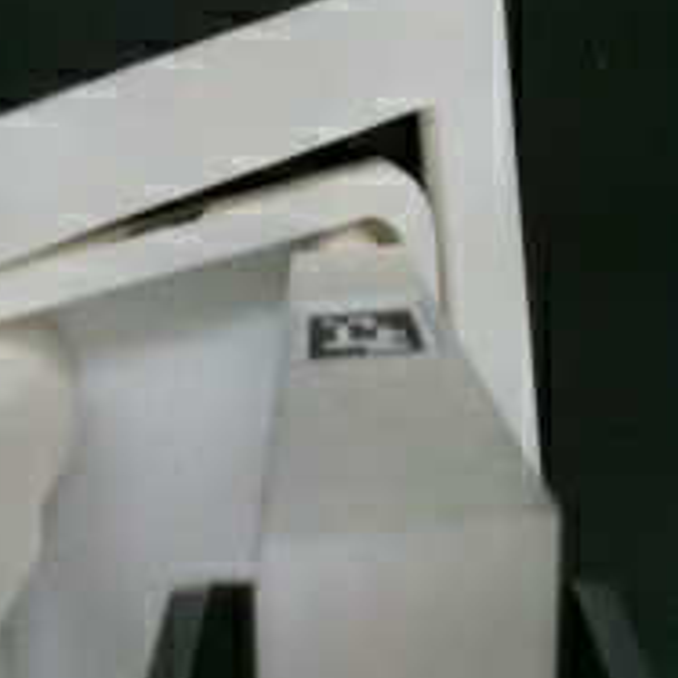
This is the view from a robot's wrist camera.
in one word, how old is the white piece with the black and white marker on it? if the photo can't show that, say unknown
unknown
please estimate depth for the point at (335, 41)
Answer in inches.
about 5.8 in
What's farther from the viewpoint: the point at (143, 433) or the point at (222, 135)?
the point at (143, 433)
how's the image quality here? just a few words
blurry, with some blocky compression artifacts
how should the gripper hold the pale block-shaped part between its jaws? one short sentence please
keep a firm, even grip on its flat sides so it doesn't twist or slip.
